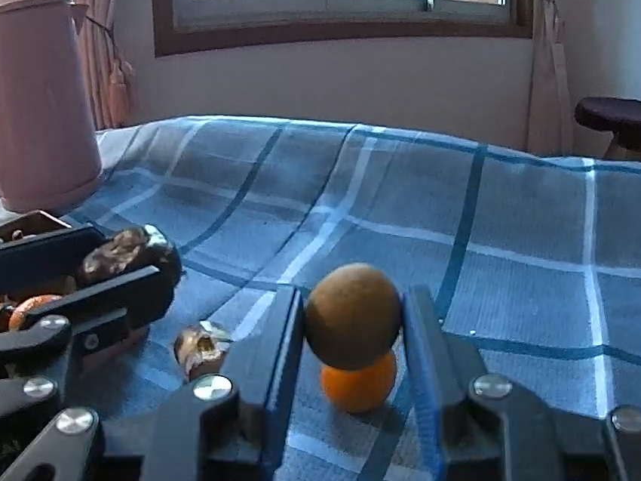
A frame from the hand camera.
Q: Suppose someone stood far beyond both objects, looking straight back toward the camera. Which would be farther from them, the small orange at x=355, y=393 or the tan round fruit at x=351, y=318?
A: the tan round fruit
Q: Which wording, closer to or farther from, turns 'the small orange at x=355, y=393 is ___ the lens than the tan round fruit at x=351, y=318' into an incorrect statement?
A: closer to
